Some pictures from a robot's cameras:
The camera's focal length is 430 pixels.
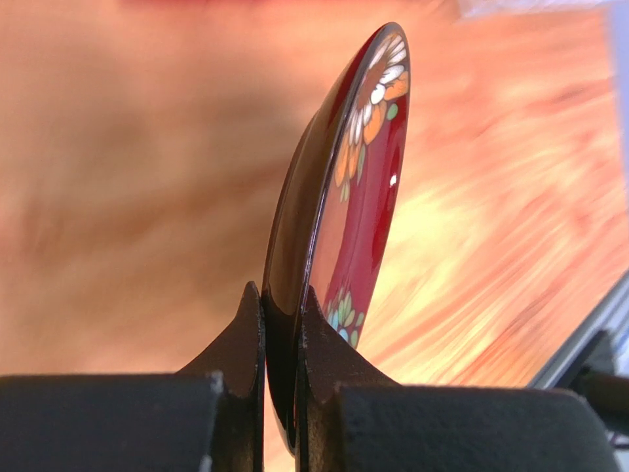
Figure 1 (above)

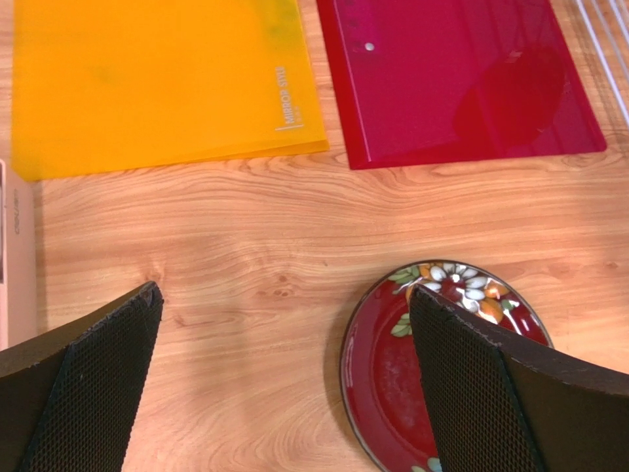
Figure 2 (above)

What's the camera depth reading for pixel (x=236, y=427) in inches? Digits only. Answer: 10.8
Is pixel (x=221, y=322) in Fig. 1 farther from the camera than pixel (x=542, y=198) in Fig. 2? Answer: no
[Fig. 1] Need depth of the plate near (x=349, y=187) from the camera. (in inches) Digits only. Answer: 6.5
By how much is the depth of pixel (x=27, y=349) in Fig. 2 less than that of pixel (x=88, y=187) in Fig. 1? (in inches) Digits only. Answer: 3.6
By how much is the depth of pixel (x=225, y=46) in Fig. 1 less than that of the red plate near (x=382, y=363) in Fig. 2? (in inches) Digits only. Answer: 3.1
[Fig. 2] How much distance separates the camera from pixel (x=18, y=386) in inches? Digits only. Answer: 2.6
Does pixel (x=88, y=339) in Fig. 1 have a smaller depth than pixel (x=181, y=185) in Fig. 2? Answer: yes
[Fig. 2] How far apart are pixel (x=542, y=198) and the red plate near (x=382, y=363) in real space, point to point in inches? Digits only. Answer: 8.1
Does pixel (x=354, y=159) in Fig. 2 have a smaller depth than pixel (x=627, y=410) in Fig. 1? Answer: yes
